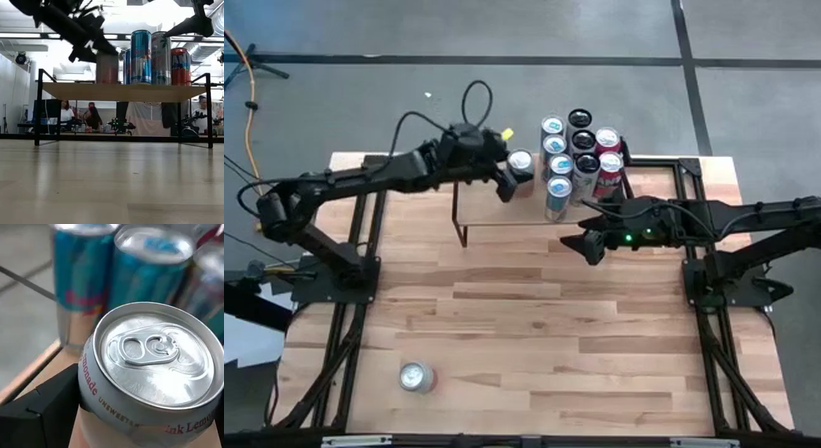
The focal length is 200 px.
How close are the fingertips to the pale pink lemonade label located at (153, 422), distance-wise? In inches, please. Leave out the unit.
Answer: 1.6
